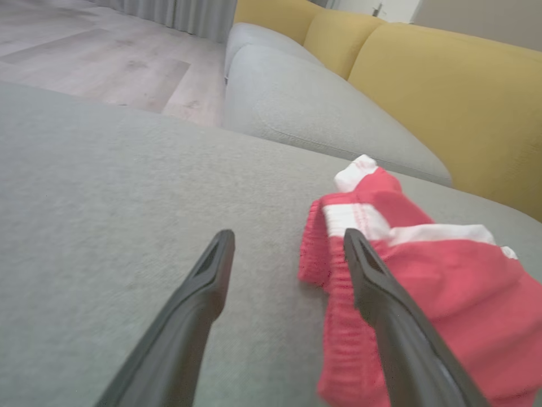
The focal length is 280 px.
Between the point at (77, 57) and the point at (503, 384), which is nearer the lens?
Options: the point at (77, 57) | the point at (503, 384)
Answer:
the point at (503, 384)
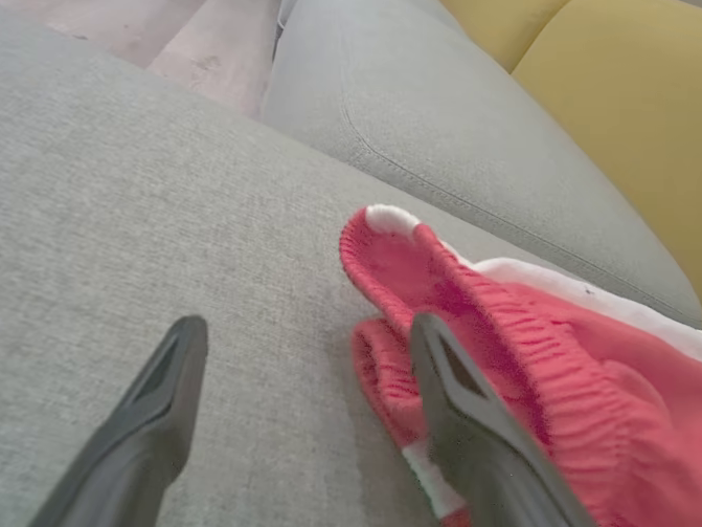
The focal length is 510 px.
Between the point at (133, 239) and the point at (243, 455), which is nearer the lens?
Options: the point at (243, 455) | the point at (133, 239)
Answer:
the point at (243, 455)
